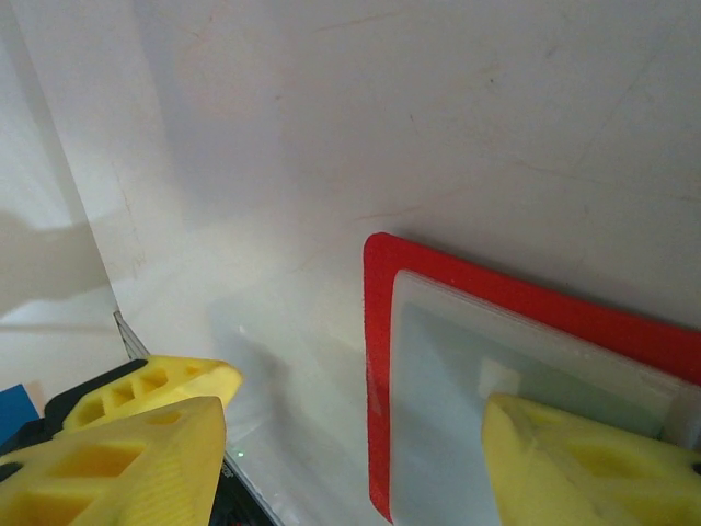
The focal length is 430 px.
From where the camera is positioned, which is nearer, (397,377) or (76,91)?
(397,377)

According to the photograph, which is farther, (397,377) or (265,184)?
(265,184)

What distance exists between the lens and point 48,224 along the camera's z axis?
1.649 feet

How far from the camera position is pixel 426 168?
9.6 centimetres

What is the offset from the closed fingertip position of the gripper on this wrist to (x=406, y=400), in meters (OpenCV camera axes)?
(0.015, 0.006, 0.029)

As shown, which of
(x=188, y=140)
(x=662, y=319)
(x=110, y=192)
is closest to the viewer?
(x=662, y=319)

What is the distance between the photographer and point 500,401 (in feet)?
0.285

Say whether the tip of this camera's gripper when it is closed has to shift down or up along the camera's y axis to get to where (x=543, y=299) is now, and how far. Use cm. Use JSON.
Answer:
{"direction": "up", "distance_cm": 2.7}

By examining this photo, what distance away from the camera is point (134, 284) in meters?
0.416

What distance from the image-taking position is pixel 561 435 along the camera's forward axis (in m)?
0.073

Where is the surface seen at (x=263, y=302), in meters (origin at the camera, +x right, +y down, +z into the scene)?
(-0.038, 0.018, 0.191)

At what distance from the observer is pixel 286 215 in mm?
150

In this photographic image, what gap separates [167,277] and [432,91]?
270 millimetres

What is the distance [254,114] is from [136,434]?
4.15 inches

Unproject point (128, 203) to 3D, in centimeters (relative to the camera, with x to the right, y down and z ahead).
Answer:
(-16.5, -4.5, 32.1)

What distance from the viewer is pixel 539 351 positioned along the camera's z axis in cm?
8.3

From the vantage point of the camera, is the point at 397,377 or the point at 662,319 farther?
the point at 397,377

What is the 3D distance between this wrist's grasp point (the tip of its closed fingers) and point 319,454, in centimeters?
12.7

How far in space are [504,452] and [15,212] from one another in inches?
22.53

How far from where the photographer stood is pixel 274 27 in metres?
0.119

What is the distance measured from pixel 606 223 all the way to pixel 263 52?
104mm

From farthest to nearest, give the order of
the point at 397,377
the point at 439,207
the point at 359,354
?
1. the point at 359,354
2. the point at 397,377
3. the point at 439,207

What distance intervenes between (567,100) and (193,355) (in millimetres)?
322

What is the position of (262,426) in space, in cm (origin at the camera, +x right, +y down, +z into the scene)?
(-5.2, 10.0, 26.1)

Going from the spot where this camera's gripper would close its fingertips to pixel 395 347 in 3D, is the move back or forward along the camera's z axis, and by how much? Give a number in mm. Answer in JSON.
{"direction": "forward", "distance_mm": 24}

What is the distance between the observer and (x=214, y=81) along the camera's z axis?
156mm

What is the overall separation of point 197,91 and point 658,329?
168mm
